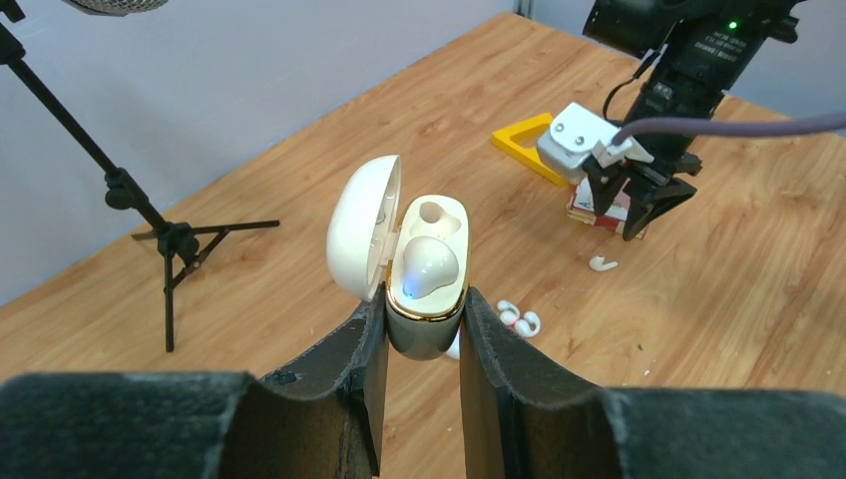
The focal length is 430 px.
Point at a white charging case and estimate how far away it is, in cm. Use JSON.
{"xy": [368, 239], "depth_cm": 10.7}
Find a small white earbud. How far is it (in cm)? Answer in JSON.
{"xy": [598, 263], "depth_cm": 47.9}
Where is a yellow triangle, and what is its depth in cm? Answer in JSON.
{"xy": [524, 132], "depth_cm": 60.8}
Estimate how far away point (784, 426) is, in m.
0.032
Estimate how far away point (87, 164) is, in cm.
48.7
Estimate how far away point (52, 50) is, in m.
0.414
